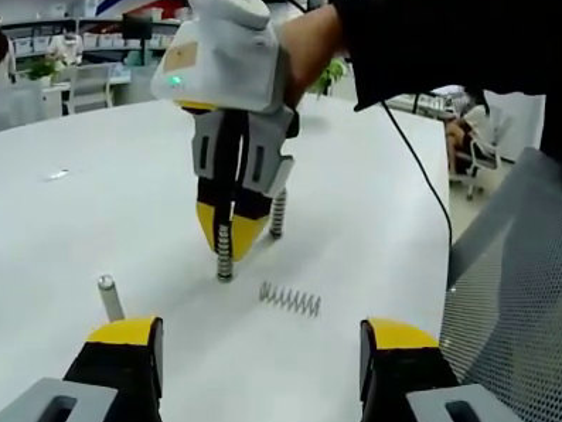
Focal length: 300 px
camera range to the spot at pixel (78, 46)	3189 millimetres.
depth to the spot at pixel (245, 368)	187 millimetres.
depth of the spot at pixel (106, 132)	696 millimetres.
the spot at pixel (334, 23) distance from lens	203 millimetres.
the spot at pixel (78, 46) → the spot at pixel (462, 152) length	5142 millimetres.
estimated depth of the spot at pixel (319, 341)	216 millimetres.
